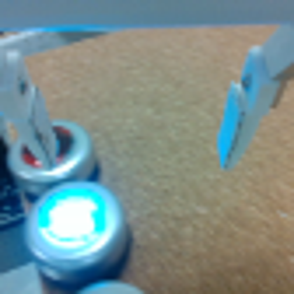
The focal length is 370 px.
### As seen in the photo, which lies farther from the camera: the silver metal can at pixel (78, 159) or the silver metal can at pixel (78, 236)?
The silver metal can at pixel (78, 159).

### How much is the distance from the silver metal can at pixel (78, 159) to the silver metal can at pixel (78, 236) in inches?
3 in.

